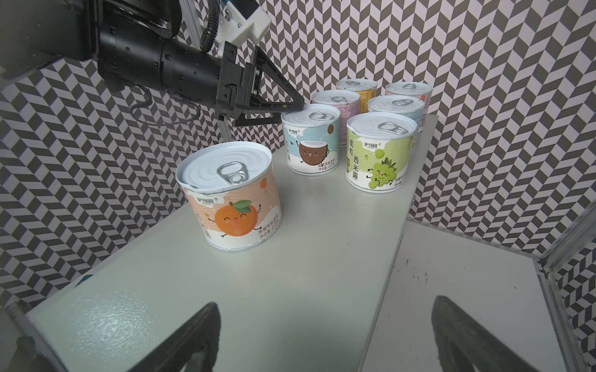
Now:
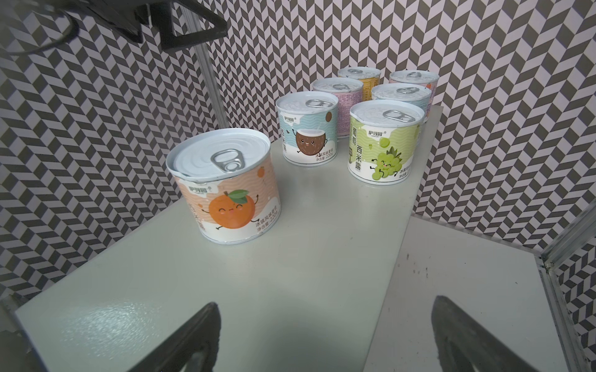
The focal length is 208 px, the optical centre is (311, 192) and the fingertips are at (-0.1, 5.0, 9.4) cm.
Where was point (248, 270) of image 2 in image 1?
[251, 275]
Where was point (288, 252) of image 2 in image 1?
[289, 258]
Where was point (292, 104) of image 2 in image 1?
[296, 117]
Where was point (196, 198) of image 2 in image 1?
[203, 208]
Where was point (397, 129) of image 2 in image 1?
[390, 141]
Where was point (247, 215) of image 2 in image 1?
[250, 223]
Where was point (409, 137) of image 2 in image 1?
[403, 148]
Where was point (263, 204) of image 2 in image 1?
[265, 213]
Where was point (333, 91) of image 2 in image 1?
[332, 104]
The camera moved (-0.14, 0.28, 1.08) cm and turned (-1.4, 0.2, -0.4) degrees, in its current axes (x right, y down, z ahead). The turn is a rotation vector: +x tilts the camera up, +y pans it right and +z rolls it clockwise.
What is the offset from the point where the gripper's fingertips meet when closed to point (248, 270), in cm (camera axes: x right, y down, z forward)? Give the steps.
Same point in image 1: (251, 275)
Lens distortion: small
With the camera's turn undone = (251, 275) rotated by (1.4, -0.2, 0.4) degrees = (250, 269)
Shift in x = 250 - 248 = 2 px, too small to triangulate
Depth ≈ 15.2 cm
Right of the camera ≈ -4.7 cm
Down from the camera ≈ 5.4 cm
Offset = (right, down, depth) - fingertips = (-4.7, 5.4, 15.2) - (-0.1, 5.0, 9.4) = (-4.6, 0.4, 5.8) cm
Between the fingers? no
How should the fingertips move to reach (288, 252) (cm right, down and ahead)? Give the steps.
Same point in image 1: (289, 258)
Lens distortion: small
With the camera's turn undone = (289, 258) rotated by (1.4, -0.2, 0.4) degrees = (288, 252)
Shift in x = 288 - 288 = 0 px, too small to triangulate
Depth ≈ 16.3 cm
Right of the camera ≈ -1.9 cm
Down from the camera ≈ 4.4 cm
Offset = (right, down, depth) - fingertips = (-1.9, 4.4, 16.3) - (-0.1, 5.0, 9.4) = (-1.8, -0.6, 6.9) cm
Between the fingers? no
